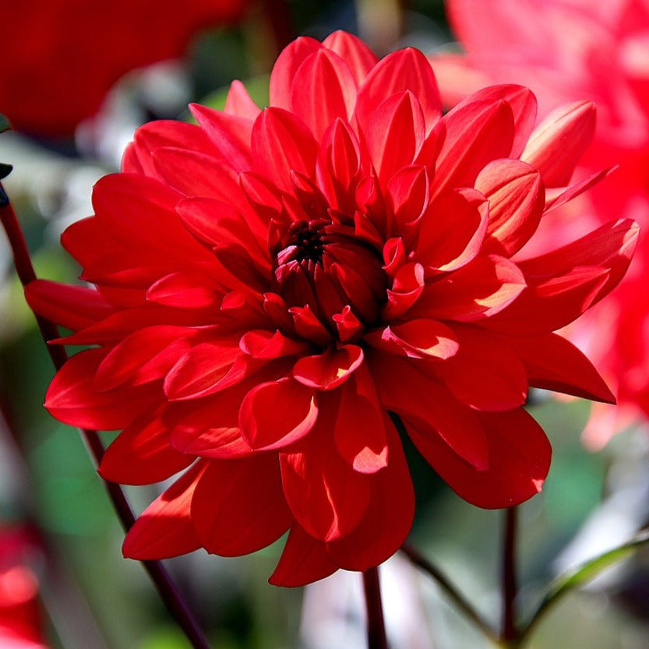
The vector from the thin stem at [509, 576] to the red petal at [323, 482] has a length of 78 millimetres.
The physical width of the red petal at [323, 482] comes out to 14 millimetres.
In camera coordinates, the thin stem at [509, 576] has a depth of 306 millimetres.
